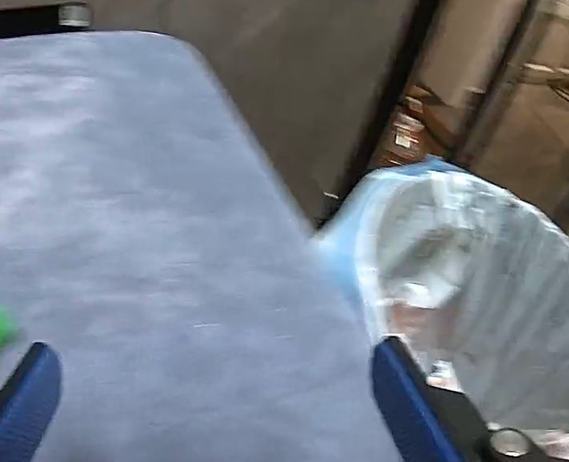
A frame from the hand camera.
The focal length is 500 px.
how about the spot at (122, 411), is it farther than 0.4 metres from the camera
No
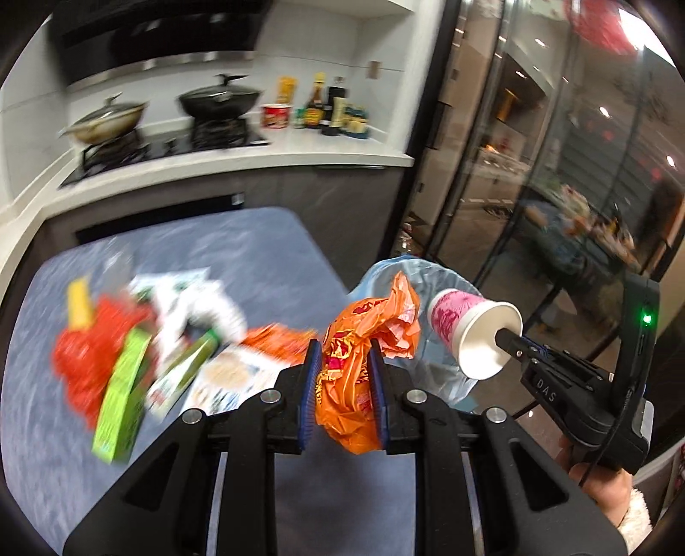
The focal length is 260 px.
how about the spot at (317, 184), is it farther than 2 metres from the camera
No
